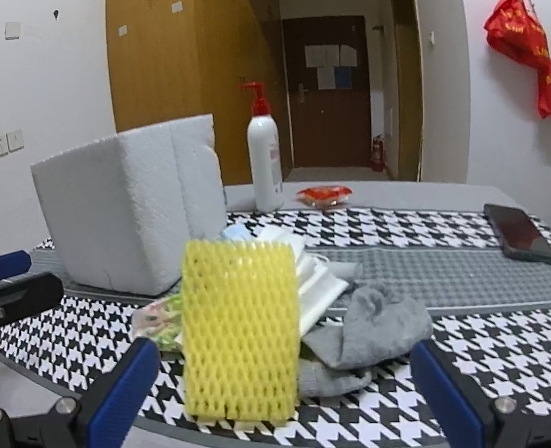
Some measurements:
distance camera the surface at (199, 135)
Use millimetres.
approx. 343 mm
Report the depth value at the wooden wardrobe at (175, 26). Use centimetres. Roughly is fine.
approx. 127 cm
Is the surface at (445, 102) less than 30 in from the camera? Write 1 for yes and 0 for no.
0
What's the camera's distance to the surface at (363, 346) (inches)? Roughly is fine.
approx. 6 in
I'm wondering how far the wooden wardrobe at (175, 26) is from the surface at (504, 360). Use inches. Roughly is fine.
approx. 68 in
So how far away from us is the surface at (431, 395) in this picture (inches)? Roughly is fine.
approx. 3 in
